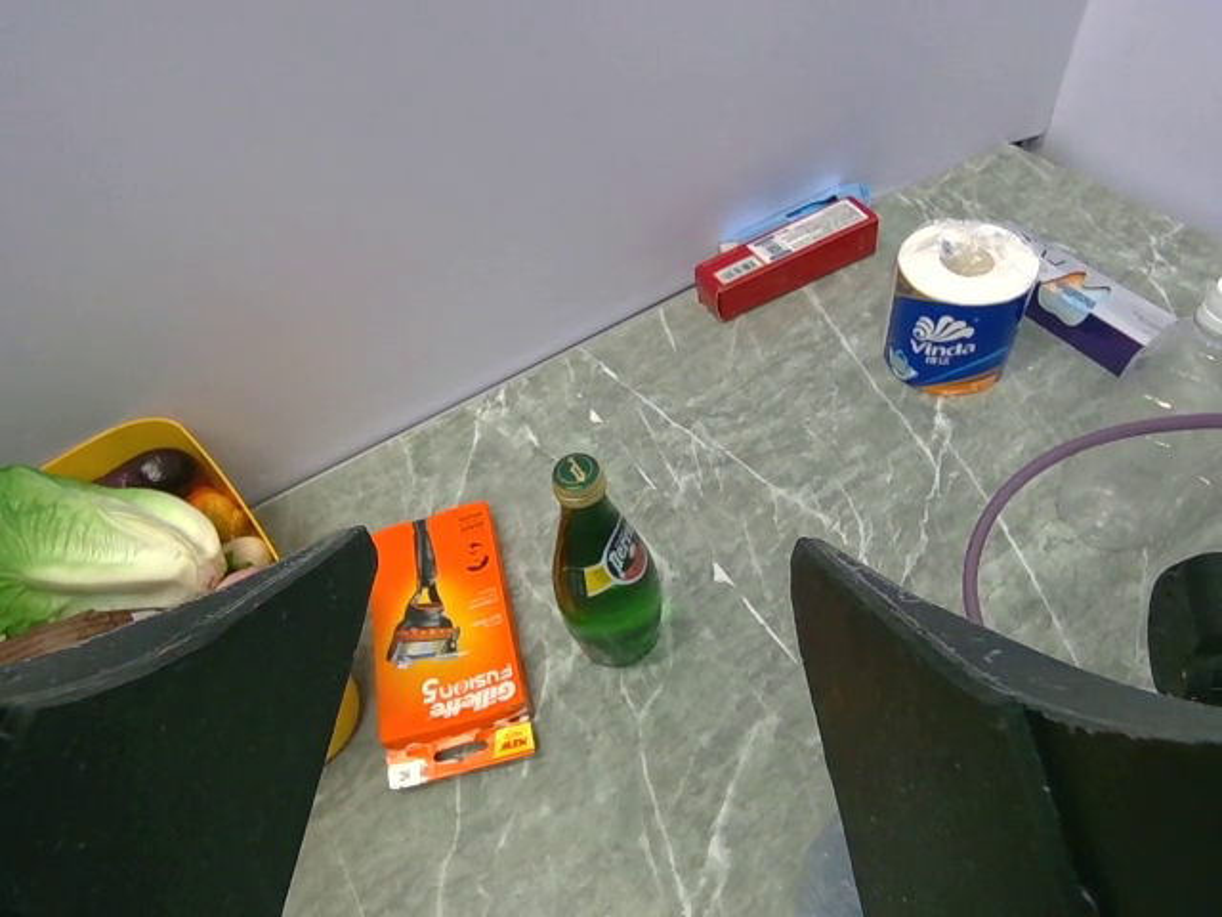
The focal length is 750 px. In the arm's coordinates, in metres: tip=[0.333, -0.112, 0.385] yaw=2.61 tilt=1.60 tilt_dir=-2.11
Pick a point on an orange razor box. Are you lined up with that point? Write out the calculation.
Orange razor box: at (447, 660)
Going straight down, the gripper lands: below the image
Offset right in the image ~ -0.161 m
Offset up in the image ~ 0.155 m
Image right, in the arm's axes = (cos(yaw), sin(yaw)) = (cos(2.61), sin(2.61)) = (-0.862, 0.507)
Image up, in the arm's axes = (-sin(yaw), cos(yaw)) = (-0.507, -0.862)
Move = offset right * image right + offset up * image up = -0.161 * (-0.862, 0.507) + 0.155 * (-0.507, -0.862) = (0.060, -0.215) m
Goal = tip + move = (0.333, -0.112) + (0.060, -0.215) = (0.393, -0.327) m
Distance to move = sqrt(0.060**2 + (-0.215)**2) = 0.223 m
Lined up (within 0.02 m)? 0.223 >= 0.02, so no
